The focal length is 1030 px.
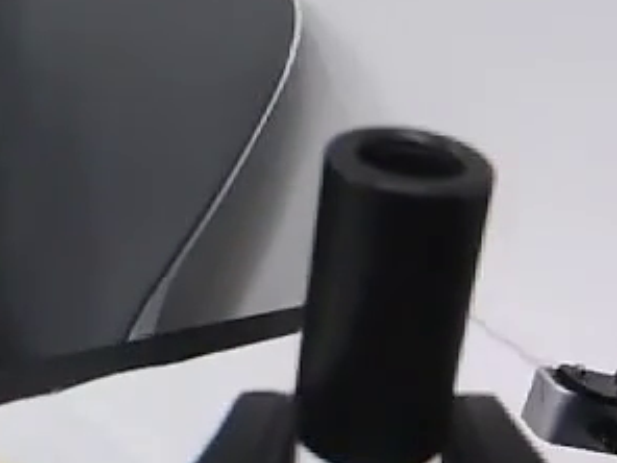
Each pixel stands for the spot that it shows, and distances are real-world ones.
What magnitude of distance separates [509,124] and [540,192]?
64 millimetres

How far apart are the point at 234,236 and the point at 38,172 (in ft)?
0.721

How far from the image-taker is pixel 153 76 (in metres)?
1.033

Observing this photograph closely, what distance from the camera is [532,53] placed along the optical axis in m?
0.828

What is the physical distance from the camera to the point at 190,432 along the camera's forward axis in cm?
64.4

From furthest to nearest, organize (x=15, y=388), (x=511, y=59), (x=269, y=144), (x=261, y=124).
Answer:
1. (x=269, y=144)
2. (x=261, y=124)
3. (x=511, y=59)
4. (x=15, y=388)

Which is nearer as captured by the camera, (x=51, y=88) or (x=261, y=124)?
(x=261, y=124)

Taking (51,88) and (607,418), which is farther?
(51,88)

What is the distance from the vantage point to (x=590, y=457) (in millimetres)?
724

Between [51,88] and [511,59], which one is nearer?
[511,59]

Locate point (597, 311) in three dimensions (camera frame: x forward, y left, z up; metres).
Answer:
(0.819, -0.231, -0.064)

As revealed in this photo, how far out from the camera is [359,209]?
100 millimetres

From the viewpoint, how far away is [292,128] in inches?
41.02

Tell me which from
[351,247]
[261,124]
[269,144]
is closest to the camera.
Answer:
[351,247]

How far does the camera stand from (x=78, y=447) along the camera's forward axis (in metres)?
0.605

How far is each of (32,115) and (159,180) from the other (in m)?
0.225

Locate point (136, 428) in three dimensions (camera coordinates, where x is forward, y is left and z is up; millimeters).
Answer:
(636, 104, -119)

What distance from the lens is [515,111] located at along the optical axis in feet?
2.781

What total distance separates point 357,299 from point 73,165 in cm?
101.2

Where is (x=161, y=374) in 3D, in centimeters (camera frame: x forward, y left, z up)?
(70.6, 9.9, -9.6)

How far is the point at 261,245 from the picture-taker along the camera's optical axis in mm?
1095

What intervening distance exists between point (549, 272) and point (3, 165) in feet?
2.067

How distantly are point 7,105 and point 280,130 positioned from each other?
0.331 m
